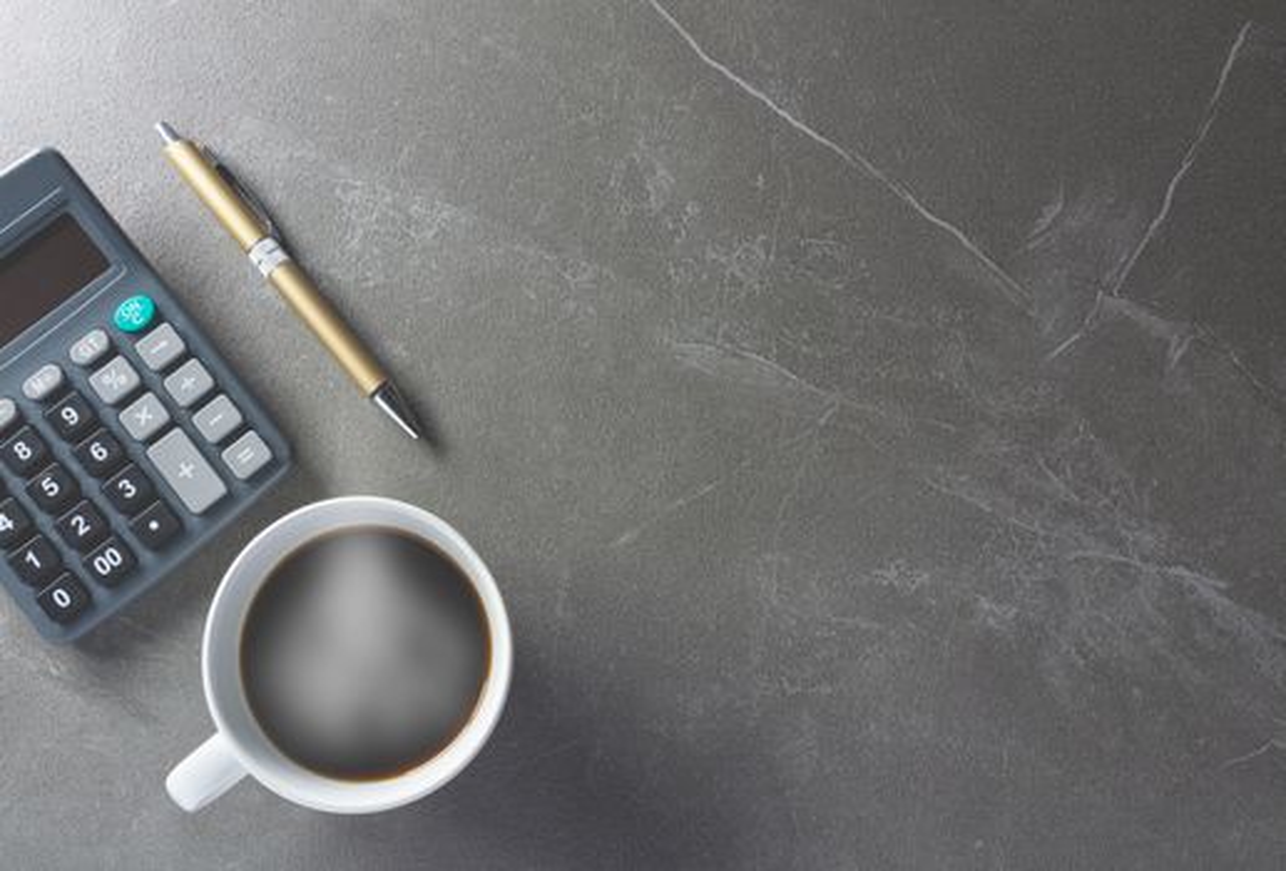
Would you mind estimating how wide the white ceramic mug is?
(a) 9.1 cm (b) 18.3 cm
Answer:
a
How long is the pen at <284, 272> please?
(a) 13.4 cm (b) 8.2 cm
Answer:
a
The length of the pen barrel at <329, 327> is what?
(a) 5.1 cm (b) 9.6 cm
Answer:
a
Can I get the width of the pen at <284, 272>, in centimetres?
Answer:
1.1 cm
